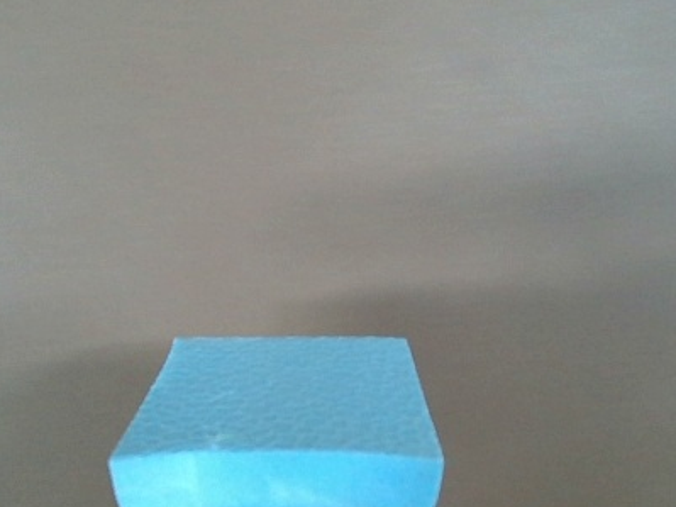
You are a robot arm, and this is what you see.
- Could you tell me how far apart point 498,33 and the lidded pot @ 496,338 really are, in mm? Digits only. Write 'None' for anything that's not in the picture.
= None
- Locate a blue block with one point. Write 'None' for anything that's not in the picture.
= 275,450
